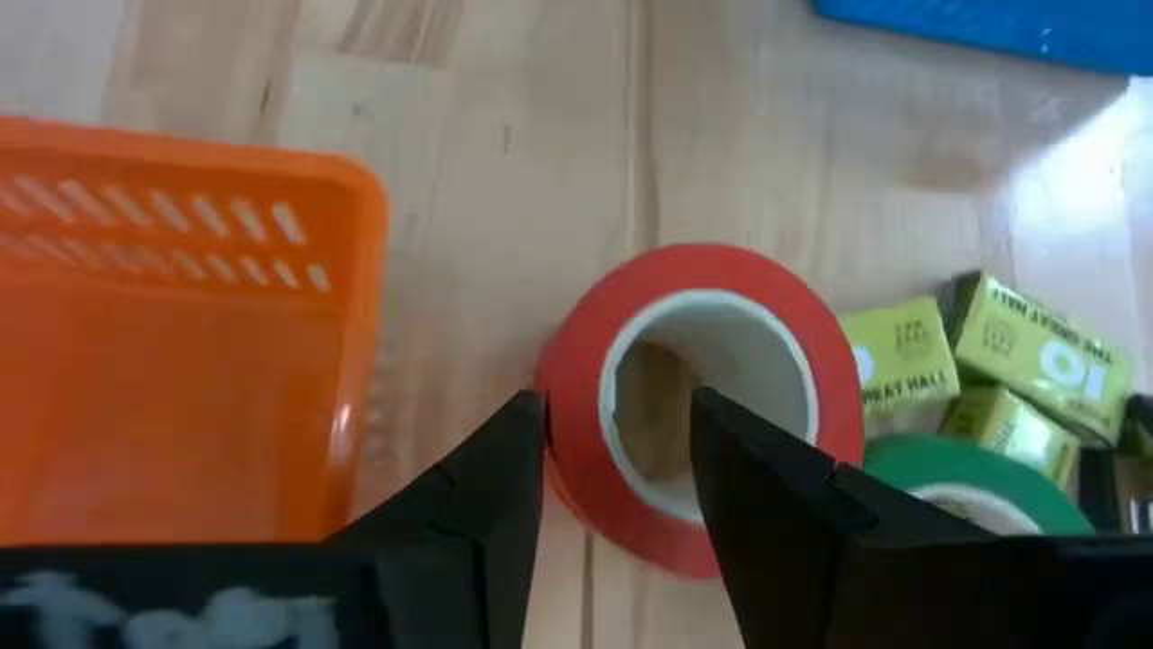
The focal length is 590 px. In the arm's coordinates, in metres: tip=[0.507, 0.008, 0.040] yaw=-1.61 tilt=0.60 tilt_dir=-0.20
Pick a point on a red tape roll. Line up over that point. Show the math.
Red tape roll: at (613, 310)
Going straight down, the gripper lands at: (632, 424)
Offset right in the picture: about -0.005 m
Offset up in the picture: about 0.020 m
Picture right, in the arm's axes = (cos(yaw), sin(yaw)) = (cos(-1.61), sin(-1.61)) = (-0.039, -0.999)
Picture up, in the arm's axes = (-sin(yaw), cos(yaw)) = (0.999, -0.039)
Move = offset right * picture right + offset up * picture up = -0.005 * (-0.039, -0.999) + 0.020 * (0.999, -0.039) = (0.020, 0.004) m
New position = tip + move = (0.507, 0.008) + (0.020, 0.004) = (0.527, 0.012) m
Length of the move = sqrt(0.020^2 + 0.004^2) = 0.02040 m
Lined up before moving (within 0.02 m)? 0.02040 >= 0.02, so no
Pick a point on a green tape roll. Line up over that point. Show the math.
Green tape roll: at (973, 476)
Going straight down, the gripper lands at: (632, 424)
Offset right in the picture: about 0.087 m
Offset up in the picture: about -0.011 m
Picture right, in the arm's axes = (cos(yaw), sin(yaw)) = (cos(-1.61), sin(-1.61)) = (-0.039, -0.999)
Picture up, in the arm's axes = (-sin(yaw), cos(yaw)) = (0.999, -0.039)
Move = offset right * picture right + offset up * picture up = 0.087 * (-0.039, -0.999) + (-0.011) * (0.999, -0.039) = (-0.014, -0.086) m
New position = tip + move = (0.507, 0.008) + (-0.014, -0.086) = (0.493, -0.078) m
Length of the move = sqrt((-0.014)^2 + (-0.086)^2) = 0.087 m
Lined up before moving (within 0.02 m)? 0.087 >= 0.02, so no
